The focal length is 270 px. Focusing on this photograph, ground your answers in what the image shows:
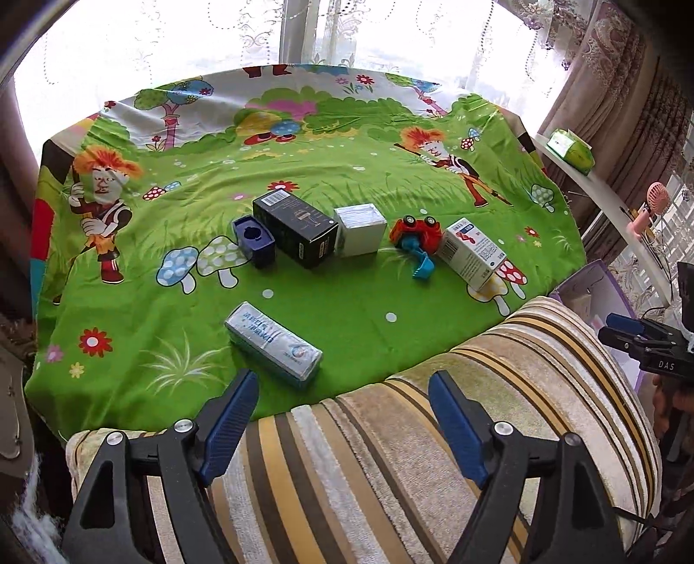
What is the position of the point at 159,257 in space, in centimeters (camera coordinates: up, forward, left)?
(4.5, 23.5, 19.5)

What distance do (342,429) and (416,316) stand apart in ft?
0.457

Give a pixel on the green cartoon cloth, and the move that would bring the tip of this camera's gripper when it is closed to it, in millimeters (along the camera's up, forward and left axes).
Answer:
(347, 303), offset (31, 108, -5)

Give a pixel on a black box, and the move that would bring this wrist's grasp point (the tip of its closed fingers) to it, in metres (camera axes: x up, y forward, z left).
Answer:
(295, 227), offset (0.099, 0.099, 0.041)

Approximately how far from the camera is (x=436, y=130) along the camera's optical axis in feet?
1.597

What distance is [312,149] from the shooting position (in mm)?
405

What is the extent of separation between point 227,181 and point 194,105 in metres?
0.243

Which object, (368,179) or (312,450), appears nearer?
(312,450)

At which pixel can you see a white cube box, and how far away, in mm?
[360,227], 240 mm

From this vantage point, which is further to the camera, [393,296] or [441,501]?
[393,296]

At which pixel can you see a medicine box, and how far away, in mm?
(473,254), 247 mm

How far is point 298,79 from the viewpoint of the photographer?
1.409ft

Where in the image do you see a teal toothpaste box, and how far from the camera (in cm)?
[273, 343], 17.4 cm

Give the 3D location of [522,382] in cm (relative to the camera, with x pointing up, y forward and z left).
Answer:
(-5.5, 14.2, -11.9)

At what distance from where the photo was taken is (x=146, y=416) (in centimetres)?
14.5

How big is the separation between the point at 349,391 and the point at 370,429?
0.216ft

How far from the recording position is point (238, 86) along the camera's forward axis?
388 millimetres

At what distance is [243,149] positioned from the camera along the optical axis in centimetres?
38.8

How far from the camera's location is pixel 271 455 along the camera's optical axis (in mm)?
116

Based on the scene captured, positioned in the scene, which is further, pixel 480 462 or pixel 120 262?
pixel 120 262

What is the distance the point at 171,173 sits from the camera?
0.327 metres

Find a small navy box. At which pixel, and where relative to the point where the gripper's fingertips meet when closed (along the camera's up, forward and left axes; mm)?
[255, 240], offset (91, 105, 81)

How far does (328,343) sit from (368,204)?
14.5 cm
